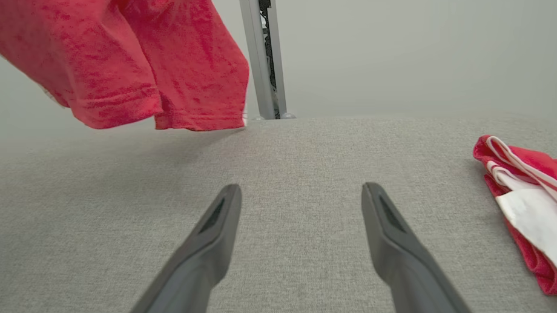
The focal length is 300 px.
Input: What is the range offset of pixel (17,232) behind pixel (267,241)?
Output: 0.038 m
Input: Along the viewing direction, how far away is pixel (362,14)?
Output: 0.591 m
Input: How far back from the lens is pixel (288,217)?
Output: 0.235 m
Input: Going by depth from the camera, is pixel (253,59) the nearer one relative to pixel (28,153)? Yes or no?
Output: No
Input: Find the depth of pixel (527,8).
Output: 0.553 m
